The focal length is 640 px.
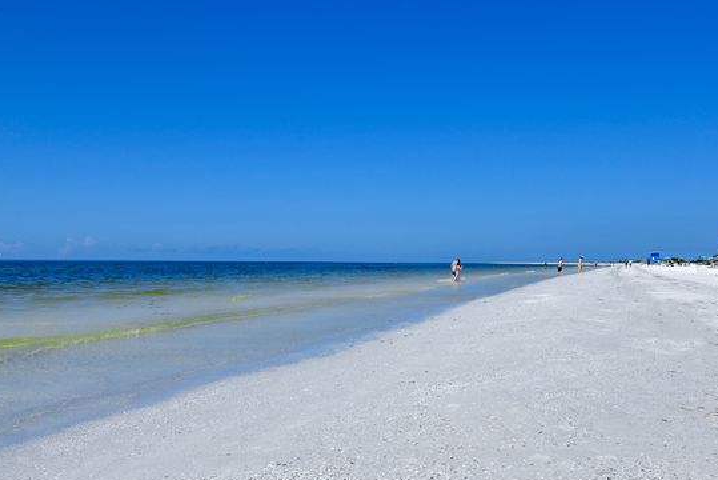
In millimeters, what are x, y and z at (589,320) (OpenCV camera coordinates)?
(6934, 2466, 19539)

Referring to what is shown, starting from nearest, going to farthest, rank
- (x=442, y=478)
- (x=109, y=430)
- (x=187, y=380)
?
(x=442, y=478)
(x=109, y=430)
(x=187, y=380)

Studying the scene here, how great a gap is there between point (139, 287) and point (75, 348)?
3748cm

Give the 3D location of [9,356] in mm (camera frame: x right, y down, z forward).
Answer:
(-7955, 2666, 14181)

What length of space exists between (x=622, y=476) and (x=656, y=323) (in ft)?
47.0

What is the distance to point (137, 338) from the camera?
58.4ft

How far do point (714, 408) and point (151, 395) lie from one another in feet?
26.7

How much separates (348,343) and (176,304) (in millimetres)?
17638

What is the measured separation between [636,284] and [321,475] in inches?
1760

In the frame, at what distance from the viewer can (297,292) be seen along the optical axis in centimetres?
4552

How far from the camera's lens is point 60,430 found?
7.95 metres

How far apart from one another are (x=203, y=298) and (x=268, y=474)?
107 ft

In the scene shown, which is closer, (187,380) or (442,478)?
(442,478)

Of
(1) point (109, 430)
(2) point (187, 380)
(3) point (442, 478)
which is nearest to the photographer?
(3) point (442, 478)

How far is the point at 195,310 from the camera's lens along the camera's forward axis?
28221mm

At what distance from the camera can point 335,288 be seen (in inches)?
2058

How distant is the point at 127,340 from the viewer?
17179 millimetres

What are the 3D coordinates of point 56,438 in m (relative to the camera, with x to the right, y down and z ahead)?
(-3.67, 2.40, 7.53)

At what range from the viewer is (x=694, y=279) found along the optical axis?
55.4 meters

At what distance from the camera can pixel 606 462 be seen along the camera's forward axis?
20.3 ft

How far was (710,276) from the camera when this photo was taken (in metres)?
60.9

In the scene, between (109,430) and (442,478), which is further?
(109,430)
